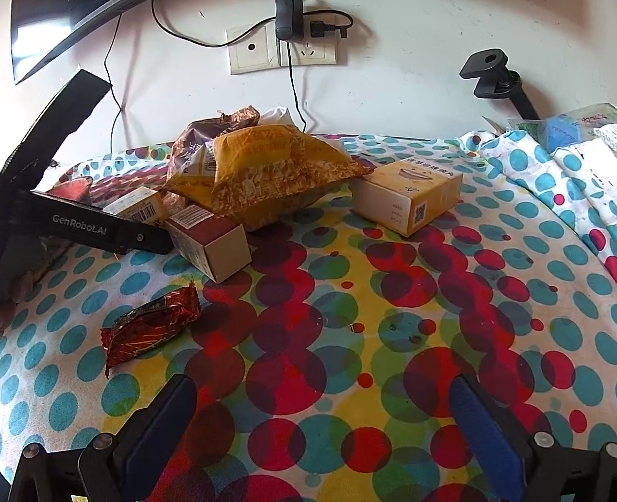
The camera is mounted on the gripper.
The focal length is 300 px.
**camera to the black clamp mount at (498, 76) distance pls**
11.8 inches

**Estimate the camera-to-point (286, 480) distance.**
3.2 inches

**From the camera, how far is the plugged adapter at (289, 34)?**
13.0 inches

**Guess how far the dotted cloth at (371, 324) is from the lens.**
5.5 inches

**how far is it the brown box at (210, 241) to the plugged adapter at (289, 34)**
13.4 inches

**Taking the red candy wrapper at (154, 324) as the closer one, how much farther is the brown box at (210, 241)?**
1.1 inches

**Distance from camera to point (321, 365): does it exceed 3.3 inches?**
yes

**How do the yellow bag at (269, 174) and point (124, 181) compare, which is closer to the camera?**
the yellow bag at (269, 174)

